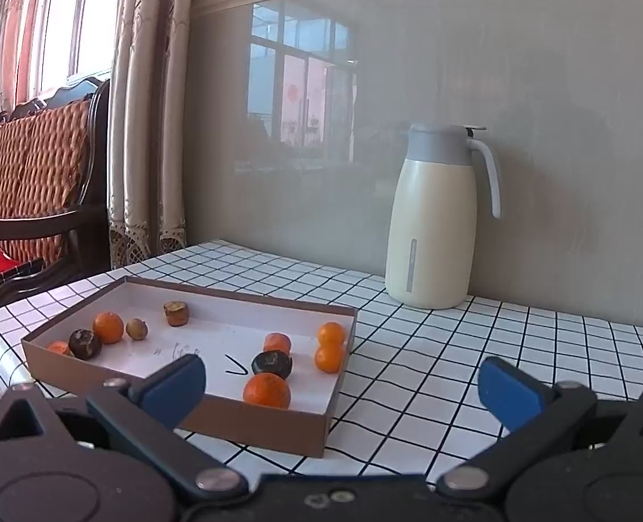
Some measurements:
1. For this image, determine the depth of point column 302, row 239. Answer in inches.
Roughly 33.6 in.
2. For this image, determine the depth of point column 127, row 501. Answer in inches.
Roughly 1.9 in.
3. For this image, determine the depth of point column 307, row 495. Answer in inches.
Roughly 2.1 in.
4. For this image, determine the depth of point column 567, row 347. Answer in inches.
Roughly 19.6 in.
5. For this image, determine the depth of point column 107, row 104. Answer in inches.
Roughly 36.5 in.
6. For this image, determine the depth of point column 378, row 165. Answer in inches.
Roughly 29.0 in.
